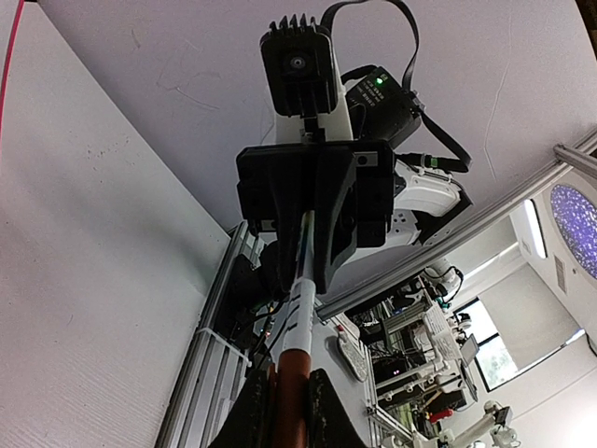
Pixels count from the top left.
Q1. If you measured from the camera, would the spot at pixel <533, 389> or the spot at pixel <243, 106> be closer?
A1. The spot at pixel <243, 106> is nearer.

Q2. If you measured from the camera, would the spot at pixel <525, 351> or the spot at pixel <51, 270> be closer?
A2. The spot at pixel <51, 270> is nearer.

Q3. If you measured from the camera, would the spot at pixel <137, 107> or the spot at pixel <276, 151> be closer?
A3. The spot at pixel <276, 151> is nearer.

Q4. Work out how far the spot at pixel <525, 351> is from the spot at pixel <51, 270>. No need to be exact.
A4. Approximately 496 cm.

Q5. Estimate the distance that separates the spot at pixel <533, 389> and the spot at pixel <137, 107>. No need to be exact.
A5. Close to 497 cm.

